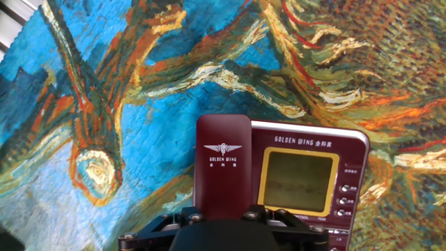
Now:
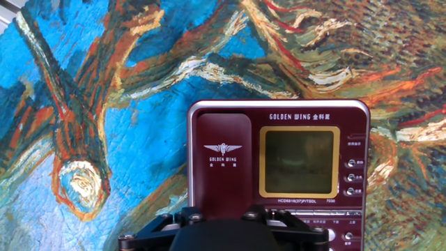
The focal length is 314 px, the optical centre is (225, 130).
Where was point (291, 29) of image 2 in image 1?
[309, 45]
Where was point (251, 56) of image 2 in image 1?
[266, 67]
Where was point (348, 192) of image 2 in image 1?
[339, 213]
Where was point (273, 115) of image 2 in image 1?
[278, 137]
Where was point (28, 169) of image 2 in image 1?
[48, 153]
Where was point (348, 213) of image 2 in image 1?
[336, 231]
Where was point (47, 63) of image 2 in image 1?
[69, 53]
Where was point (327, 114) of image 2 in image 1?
[329, 142]
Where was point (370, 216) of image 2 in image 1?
[357, 230]
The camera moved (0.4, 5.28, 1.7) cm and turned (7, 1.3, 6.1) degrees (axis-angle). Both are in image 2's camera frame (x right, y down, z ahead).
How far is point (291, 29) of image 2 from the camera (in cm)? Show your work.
Match in image 1: (309, 45)
Lens distortion: small
With the camera's turn undone = (309, 45) rotated by (-7, -1.3, -6.1) degrees = (292, 78)
Shift in y = 78 - 29 = 49 px
Pixels from centre = 78 - 130 = -52 px
Depth = (focal length * move down - pixels from centre * move ahead) / shift = (314 * 5.28 - (-52) * 1.7) / 49 = (1657.92 - (-88.4)) / 49 = 1746.32 / 49 = 35.6 cm
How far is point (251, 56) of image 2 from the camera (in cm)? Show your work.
Match in image 1: (266, 67)
Lens distortion: small
With the camera's turn undone = (266, 67) rotated by (-7, -1.3, -6.1) degrees = (253, 103)
Shift in y = 103 - 56 = 47 px
Pixels from centre = 103 - 130 = -27 px
Depth = (focal length * move down - pixels from centre * move ahead) / shift = (314 * 5.28 - (-27) * 1.7) / 47 = (1657.92 - (-45.9)) / 47 = 1703.82 / 47 = 36.3 cm
